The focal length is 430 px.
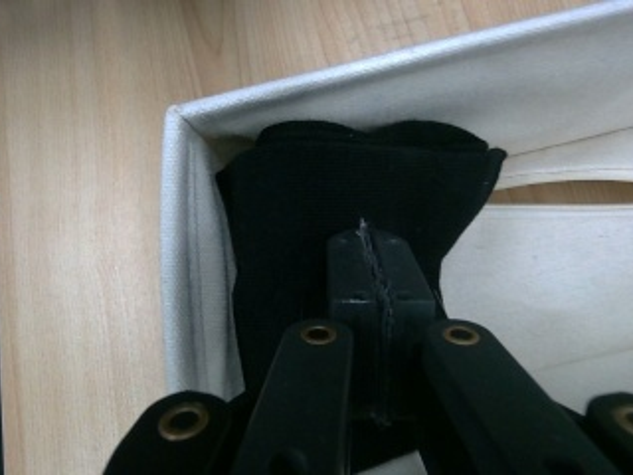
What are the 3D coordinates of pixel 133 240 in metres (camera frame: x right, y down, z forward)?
(-0.088, 0.001, 0.208)

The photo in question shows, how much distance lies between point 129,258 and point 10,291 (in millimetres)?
60

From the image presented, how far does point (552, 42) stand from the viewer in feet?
0.355

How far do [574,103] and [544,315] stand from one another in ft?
0.265

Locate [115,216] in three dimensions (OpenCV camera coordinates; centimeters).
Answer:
(-9.8, -1.0, 21.2)

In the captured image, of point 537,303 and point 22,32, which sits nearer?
point 537,303

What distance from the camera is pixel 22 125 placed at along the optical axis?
227mm

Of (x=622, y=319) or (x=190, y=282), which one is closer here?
(x=190, y=282)

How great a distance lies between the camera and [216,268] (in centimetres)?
11.5

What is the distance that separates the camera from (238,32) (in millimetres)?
229

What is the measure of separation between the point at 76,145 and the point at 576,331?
248 millimetres

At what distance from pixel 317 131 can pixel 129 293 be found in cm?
14.7

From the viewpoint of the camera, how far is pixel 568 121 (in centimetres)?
15.9

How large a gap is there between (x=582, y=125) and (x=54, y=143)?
9.73 inches

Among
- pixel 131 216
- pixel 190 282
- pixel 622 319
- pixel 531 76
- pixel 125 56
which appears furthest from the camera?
pixel 125 56

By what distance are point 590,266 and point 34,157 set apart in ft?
0.870

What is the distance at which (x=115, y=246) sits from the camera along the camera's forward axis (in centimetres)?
20.8

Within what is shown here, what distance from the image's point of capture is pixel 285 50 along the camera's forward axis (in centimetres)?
22.4

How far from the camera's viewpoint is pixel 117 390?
0.194 m

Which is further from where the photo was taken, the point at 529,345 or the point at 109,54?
the point at 109,54

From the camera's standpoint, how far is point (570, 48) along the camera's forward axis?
11.3cm

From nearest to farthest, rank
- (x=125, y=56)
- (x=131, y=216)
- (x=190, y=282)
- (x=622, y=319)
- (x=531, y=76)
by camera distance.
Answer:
(x=190, y=282), (x=531, y=76), (x=622, y=319), (x=131, y=216), (x=125, y=56)

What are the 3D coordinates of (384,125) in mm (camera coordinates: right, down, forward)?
(18, -30, 114)
